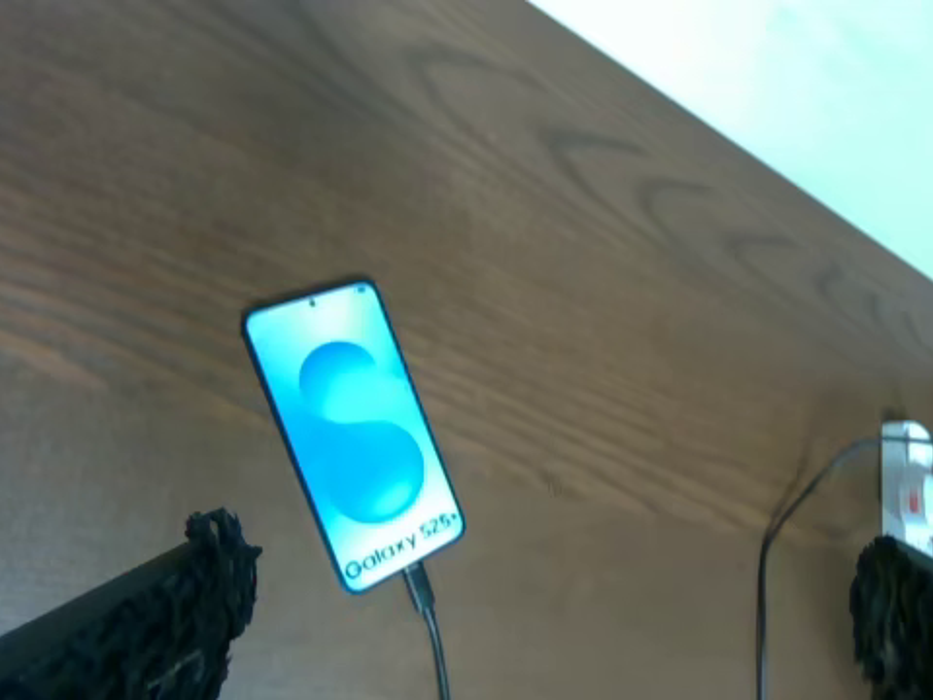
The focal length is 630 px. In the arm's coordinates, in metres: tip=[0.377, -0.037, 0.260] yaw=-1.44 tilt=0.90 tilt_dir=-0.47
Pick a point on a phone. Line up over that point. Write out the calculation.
Phone: at (321, 341)
Going straight down, the gripper lands at: (234, 526)
Error right in the picture ≈ 0.030 m
Error up in the picture ≈ 0.095 m
Picture right, in the arm's axes = (cos(yaw), sin(yaw)) = (cos(-1.44), sin(-1.44)) = (0.130, -0.991)
Picture up, in the arm's axes = (-sin(yaw), cos(yaw)) = (0.991, 0.130)
Move = error right * picture right + error up * picture up = 0.030 * (0.130, -0.991) + 0.095 * (0.991, 0.130) = (0.098, -0.017) m
Target = tip + move = (0.377, -0.037) + (0.098, -0.017) = (0.475, -0.054) m
Length of the move = sqrt(0.098^2 + (-0.017)^2) = 0.099 m
Lined up before moving (within 0.02 m)? 0.099 >= 0.02, so no
